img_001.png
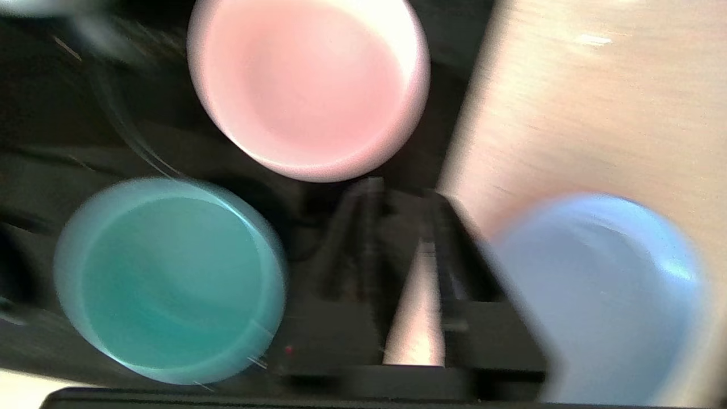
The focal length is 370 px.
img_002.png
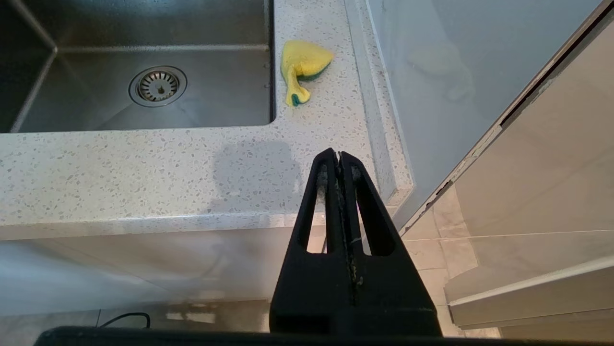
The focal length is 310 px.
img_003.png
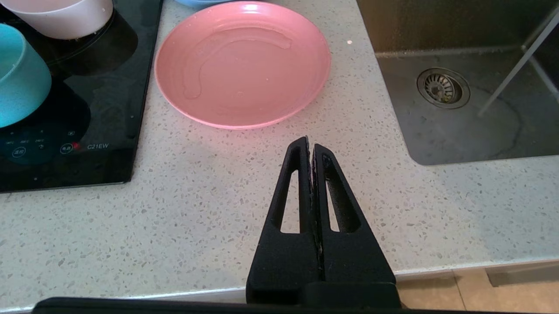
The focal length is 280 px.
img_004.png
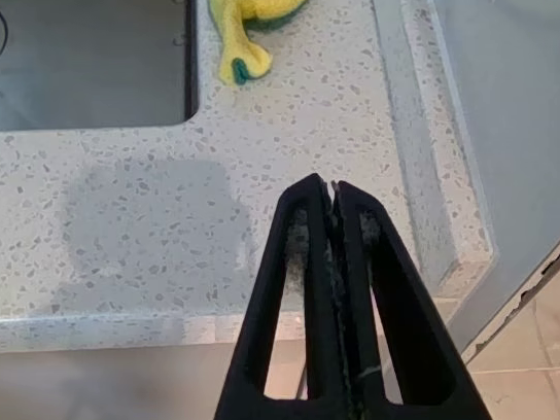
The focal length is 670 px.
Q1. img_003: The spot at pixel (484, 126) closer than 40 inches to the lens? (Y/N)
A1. Y

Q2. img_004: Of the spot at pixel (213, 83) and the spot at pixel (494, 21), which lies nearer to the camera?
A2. The spot at pixel (494, 21)

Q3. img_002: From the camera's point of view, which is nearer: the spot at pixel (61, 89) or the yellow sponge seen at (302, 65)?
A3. The yellow sponge seen at (302, 65)

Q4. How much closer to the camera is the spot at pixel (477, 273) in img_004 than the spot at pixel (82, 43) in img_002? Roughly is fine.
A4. 15 inches

